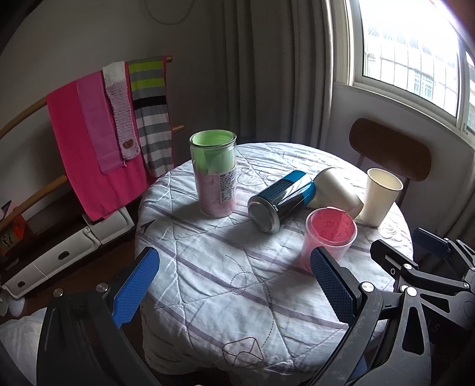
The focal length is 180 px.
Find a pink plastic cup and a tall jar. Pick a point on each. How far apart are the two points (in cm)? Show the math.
Pink plastic cup: pixel (330, 228), depth: about 21.8 cm
Tall jar: pixel (211, 148), depth: about 22.5 cm
Difference across the image: about 18.8 cm
Depth difference = 22.5 - 21.8 = 0.7 cm
Straight-line distance = sqrt(difference across the image^2 + depth difference^2) = sqrt(18.8^2 + 0.7^2) = 18.8 cm
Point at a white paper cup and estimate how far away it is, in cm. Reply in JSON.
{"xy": [380, 202], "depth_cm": 22.3}
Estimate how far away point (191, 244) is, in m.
0.25
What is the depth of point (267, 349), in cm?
13.6
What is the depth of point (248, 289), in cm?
19.7
